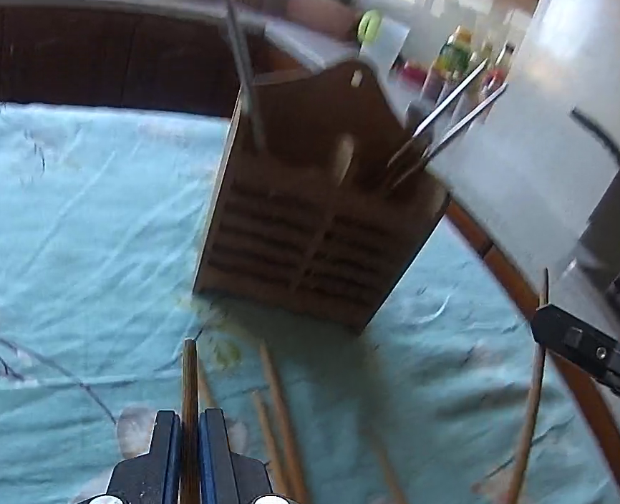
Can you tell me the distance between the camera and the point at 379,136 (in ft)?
1.029

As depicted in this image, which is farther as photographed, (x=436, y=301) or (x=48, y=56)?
(x=48, y=56)

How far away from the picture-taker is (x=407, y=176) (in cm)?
31.8

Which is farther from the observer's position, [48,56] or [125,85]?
[125,85]

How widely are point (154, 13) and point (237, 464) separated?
1.200 meters

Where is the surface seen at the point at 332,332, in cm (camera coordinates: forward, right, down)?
(33.8, 1.8, 6.1)

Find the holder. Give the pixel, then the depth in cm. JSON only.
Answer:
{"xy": [312, 242], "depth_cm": 29.3}

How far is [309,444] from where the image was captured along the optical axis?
0.823 feet

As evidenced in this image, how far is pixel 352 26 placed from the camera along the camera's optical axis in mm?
1512

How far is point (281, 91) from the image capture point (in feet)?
0.936

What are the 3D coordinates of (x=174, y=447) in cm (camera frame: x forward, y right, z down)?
(10.0, -3.3, 5.0)

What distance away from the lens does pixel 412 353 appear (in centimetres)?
36.0

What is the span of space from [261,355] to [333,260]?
0.081 m

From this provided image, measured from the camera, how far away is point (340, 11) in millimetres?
1463

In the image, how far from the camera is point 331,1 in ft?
4.738

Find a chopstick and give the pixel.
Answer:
[188,385]

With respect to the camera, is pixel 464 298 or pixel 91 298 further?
pixel 464 298

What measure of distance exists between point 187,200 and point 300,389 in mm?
208

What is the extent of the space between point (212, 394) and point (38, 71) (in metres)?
1.110
